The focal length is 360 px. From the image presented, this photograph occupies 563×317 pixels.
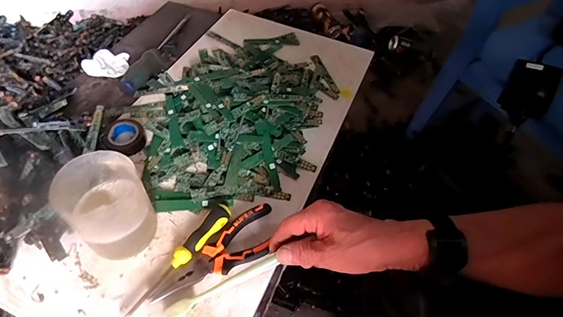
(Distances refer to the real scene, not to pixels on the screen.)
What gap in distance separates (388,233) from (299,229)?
0.287ft

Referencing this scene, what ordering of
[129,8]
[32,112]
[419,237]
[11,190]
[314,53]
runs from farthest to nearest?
1. [129,8]
2. [314,53]
3. [32,112]
4. [11,190]
5. [419,237]

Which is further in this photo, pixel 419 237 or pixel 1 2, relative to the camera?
pixel 1 2

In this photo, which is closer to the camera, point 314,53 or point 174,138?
point 174,138

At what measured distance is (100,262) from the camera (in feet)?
1.274

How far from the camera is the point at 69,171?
1.116ft

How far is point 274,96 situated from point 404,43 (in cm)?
78.6

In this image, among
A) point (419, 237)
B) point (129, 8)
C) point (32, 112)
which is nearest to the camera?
point (419, 237)

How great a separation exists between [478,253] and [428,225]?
5.0cm

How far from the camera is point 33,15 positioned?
45.24 inches

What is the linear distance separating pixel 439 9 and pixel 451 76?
629 millimetres

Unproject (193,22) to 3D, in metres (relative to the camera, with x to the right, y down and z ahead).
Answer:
(-0.165, -0.254, 0.682)

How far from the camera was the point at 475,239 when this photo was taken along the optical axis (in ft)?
1.115

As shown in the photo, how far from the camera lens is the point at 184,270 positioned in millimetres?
377

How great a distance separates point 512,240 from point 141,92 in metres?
0.513

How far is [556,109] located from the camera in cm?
58.0

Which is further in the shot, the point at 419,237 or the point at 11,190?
the point at 11,190

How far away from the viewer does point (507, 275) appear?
13.33 inches

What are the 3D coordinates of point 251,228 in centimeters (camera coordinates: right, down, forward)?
(-3.5, 8.3, 43.0)

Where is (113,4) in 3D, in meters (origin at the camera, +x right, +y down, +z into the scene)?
(-0.550, -0.504, 1.189)

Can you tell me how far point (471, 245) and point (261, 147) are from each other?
26.1cm

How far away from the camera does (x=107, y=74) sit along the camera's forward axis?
0.571 m

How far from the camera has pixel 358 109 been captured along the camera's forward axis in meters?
1.100
